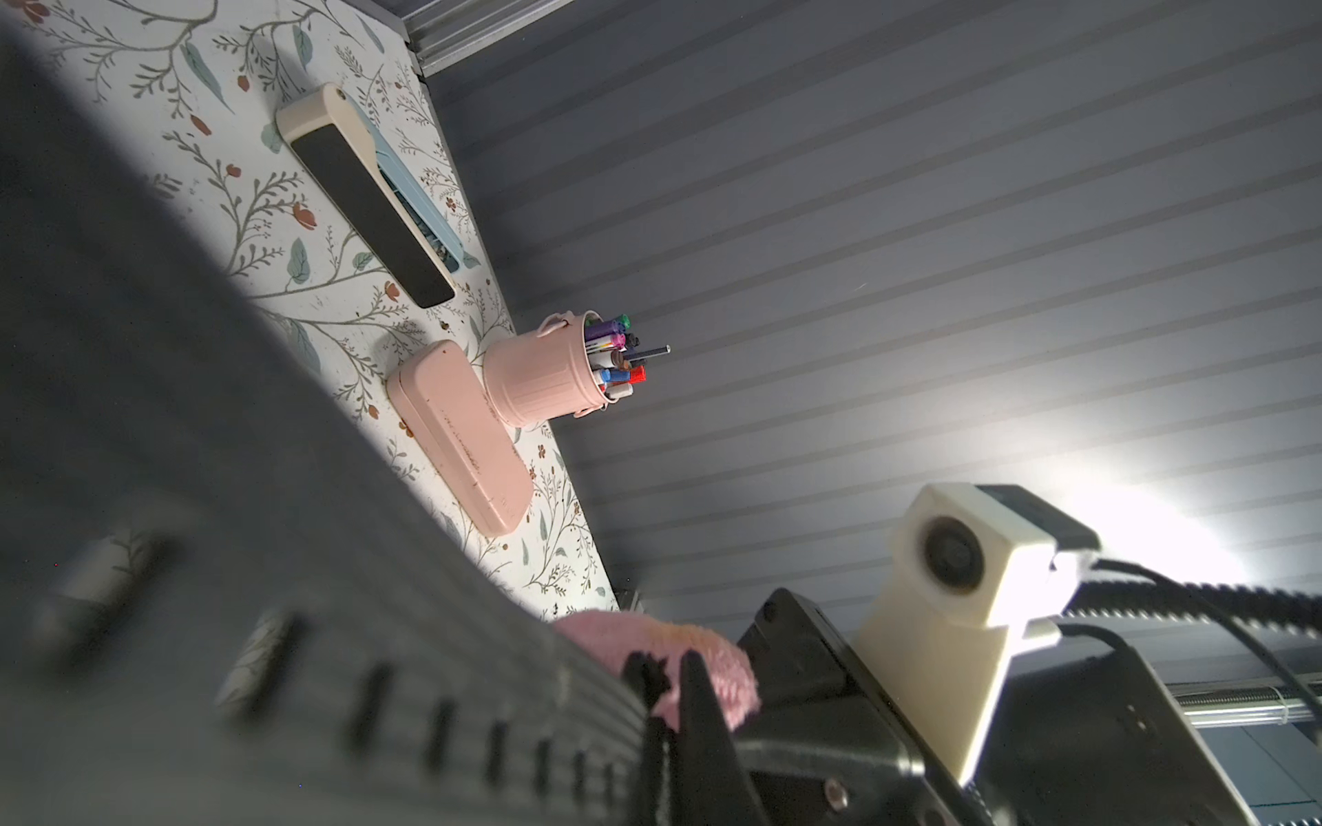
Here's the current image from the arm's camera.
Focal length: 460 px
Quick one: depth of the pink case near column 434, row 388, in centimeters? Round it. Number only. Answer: 36
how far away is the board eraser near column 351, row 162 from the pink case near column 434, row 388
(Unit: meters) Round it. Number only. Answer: 0.16
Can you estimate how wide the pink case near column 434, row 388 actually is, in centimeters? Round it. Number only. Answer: 6
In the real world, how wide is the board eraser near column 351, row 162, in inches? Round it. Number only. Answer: 2
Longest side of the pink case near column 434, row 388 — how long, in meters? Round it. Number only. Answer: 0.16
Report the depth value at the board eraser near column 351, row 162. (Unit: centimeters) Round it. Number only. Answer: 32
